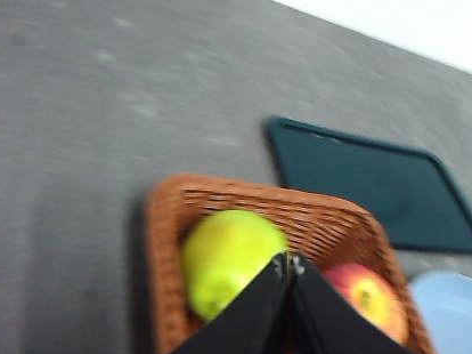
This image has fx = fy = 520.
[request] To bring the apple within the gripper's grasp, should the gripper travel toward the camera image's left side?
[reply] No.
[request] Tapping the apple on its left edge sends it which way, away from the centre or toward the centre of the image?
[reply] Away from the centre.
